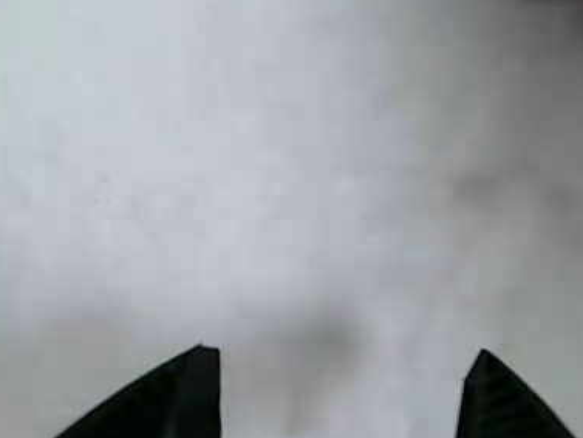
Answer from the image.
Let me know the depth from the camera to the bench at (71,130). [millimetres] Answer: It's 166 millimetres away.
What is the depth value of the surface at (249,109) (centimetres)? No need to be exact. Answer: The depth is 17 centimetres.
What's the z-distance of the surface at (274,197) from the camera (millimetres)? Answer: That's 162 millimetres.
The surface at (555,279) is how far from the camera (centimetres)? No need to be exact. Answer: 16 centimetres from the camera.
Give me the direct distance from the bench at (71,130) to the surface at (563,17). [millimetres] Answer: ~120 millimetres
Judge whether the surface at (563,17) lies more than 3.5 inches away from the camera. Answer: Yep.
